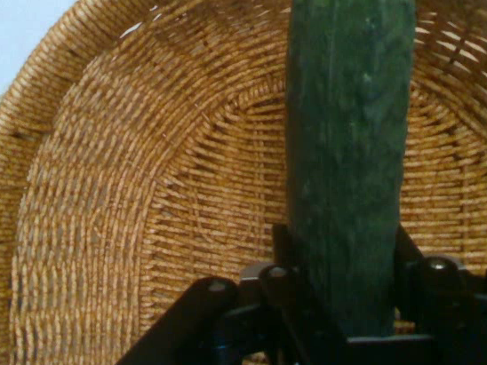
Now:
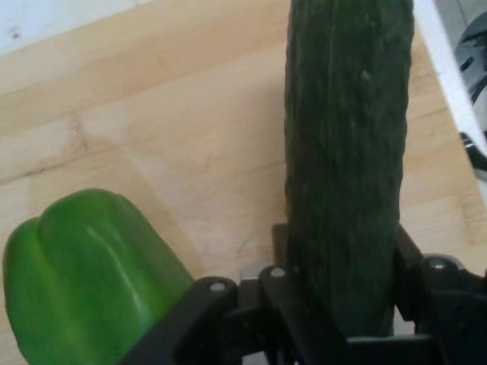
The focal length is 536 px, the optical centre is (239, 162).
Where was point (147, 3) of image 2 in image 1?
out of view
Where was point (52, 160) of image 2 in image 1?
out of view
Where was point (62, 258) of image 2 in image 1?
out of view
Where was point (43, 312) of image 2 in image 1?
out of view
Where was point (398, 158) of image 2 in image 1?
on the gripper
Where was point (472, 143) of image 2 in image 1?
out of view
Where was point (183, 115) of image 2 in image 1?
out of view
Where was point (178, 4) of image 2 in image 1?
out of view
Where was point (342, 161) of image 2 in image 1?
moved
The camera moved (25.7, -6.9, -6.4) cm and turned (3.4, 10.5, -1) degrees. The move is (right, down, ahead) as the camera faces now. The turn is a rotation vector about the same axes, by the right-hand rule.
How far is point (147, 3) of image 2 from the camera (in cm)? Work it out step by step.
Match in image 1: out of view, so can't triangulate
Depth ≈ 28.9 cm
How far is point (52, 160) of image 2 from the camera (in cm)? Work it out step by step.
Match in image 1: out of view, so can't triangulate
Depth ≈ 28.6 cm
